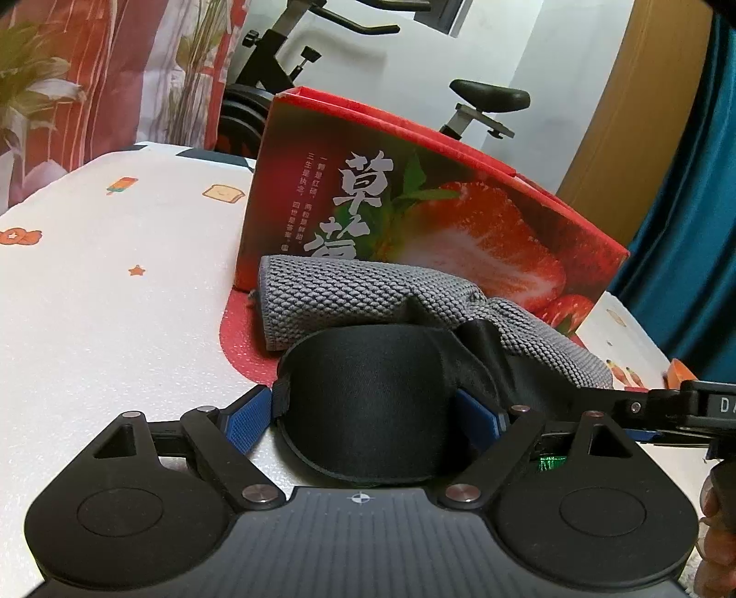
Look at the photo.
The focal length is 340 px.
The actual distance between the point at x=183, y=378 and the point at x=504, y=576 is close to 15.8 cm.
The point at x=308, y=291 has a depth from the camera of 17.1 cm.
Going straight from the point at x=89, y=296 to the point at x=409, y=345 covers 19.1 cm.
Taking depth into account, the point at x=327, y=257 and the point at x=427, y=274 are 6.2 cm apart.
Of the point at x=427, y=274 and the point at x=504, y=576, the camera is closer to the point at x=504, y=576.
